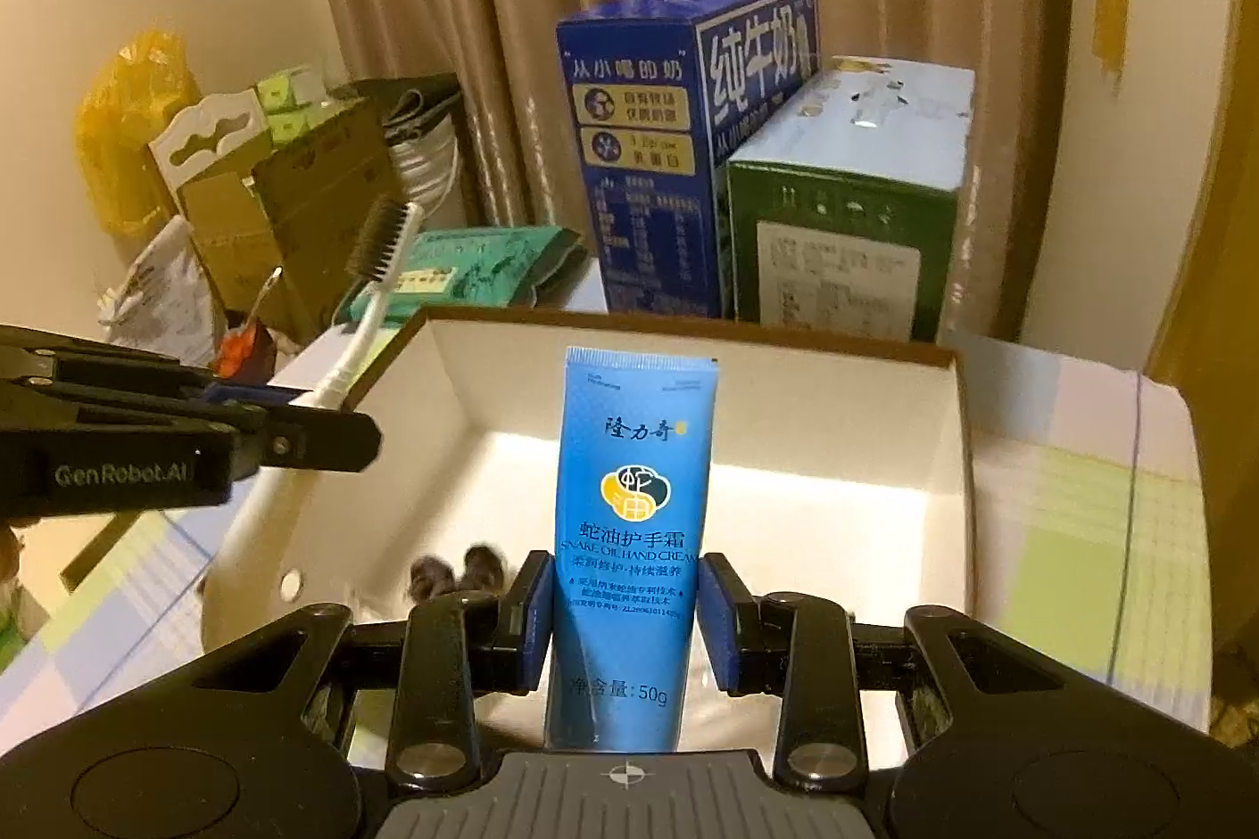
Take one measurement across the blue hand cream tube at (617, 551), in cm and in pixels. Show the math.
Actual size: about 2.9 cm
Edges: (556, 547), (697, 557)
Size in the image = sqrt((697 - 556)^2 + (557 - 547)^2) = 141 px
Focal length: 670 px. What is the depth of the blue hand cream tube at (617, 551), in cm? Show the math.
Distance = focal length * actual size / size in the image = 670 * 2.9 / 141 = 13.8 cm
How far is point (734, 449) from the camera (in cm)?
42.9
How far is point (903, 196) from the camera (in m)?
0.30
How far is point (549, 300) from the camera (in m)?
0.63
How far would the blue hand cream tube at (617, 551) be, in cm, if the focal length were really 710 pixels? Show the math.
Distance = focal length * actual size / size in the image = 710 * 2.9 / 141 = 14.6 cm
